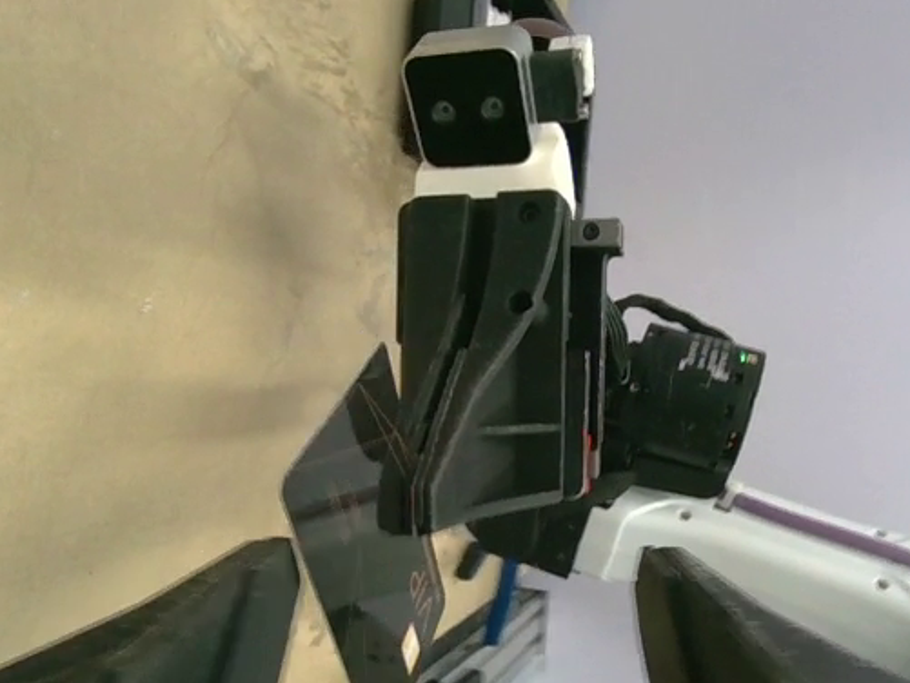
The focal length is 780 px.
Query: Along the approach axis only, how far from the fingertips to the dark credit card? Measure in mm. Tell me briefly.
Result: 17 millimeters along the approach axis.
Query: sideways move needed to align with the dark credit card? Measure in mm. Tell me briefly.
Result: Just about 23 millimeters left.
